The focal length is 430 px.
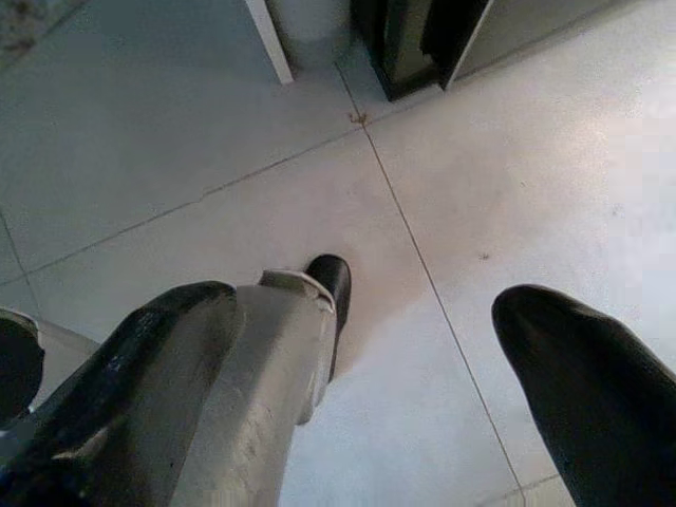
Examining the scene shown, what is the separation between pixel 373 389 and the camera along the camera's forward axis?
65.6 centimetres

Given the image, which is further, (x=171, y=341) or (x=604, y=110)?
(x=604, y=110)

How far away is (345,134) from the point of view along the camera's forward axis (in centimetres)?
65.9

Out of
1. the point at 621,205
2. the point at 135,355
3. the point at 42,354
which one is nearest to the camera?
the point at 135,355

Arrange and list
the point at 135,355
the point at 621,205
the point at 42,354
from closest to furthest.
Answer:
the point at 135,355 < the point at 42,354 < the point at 621,205

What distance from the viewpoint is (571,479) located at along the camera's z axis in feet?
0.256

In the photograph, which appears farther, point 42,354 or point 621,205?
point 621,205

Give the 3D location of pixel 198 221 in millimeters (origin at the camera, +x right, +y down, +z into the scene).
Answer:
(-223, -43, 674)

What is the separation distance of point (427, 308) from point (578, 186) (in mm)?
295

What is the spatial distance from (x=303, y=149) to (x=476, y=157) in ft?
0.874

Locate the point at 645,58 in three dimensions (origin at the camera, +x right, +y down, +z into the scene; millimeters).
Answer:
(464, -288, 643)

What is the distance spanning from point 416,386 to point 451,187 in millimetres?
309

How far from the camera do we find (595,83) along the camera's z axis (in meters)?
0.645

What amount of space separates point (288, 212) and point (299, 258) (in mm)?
73

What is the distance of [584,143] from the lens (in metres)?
0.645

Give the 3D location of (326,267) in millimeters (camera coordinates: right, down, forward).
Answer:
(-18, 28, 631)

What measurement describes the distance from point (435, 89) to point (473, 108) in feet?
0.213

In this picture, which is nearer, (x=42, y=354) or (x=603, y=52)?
(x=42, y=354)

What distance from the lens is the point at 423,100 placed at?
2.147 ft

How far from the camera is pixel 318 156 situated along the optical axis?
662 millimetres

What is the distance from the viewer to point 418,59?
0.544 metres

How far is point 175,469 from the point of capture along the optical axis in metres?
0.075

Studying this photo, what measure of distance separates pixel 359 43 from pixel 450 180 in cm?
25.0
